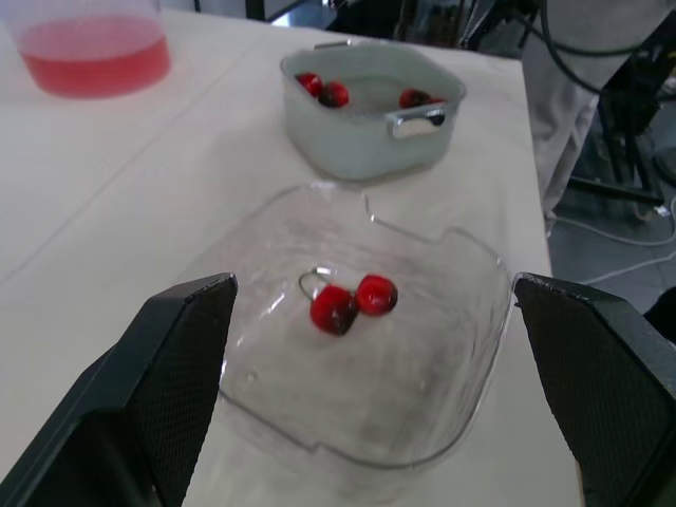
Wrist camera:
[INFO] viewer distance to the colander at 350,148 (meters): 0.36
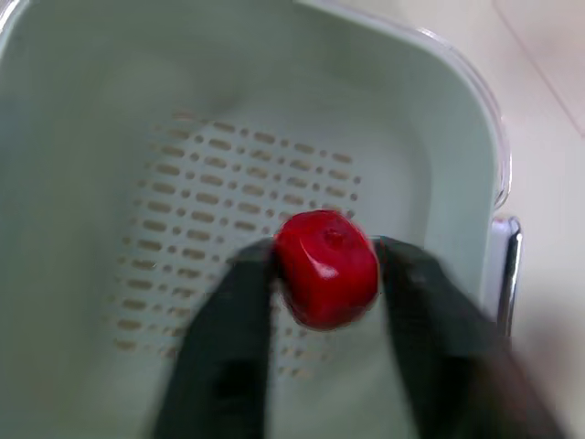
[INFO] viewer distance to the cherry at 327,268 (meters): 0.08
